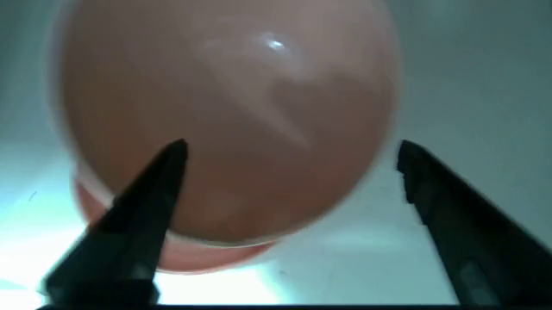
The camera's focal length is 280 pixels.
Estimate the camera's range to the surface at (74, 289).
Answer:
Around 6.0 centimeters
